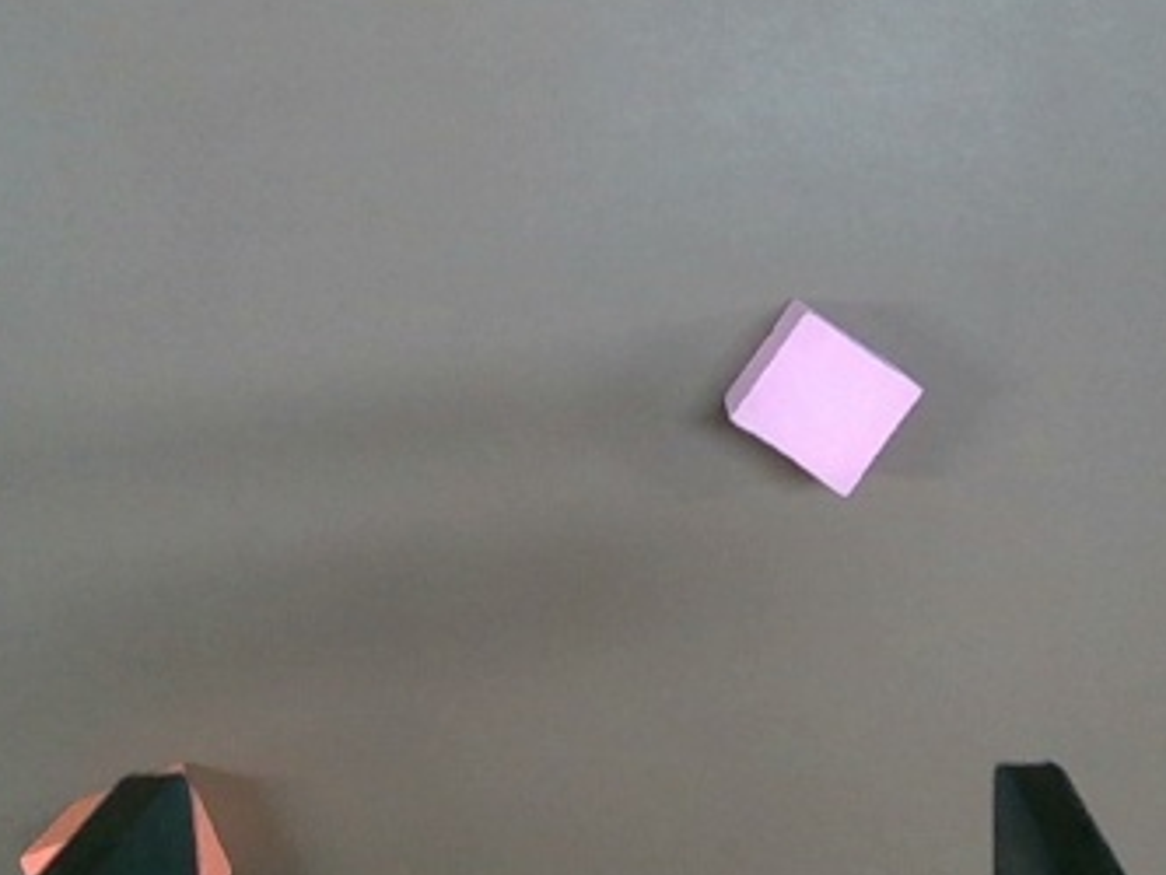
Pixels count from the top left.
How wide is the pink cube at pixel (814,393), for grasping purposes?
69 mm
What distance is the pink cube at pixel (814,393) from the camera at?
591 mm
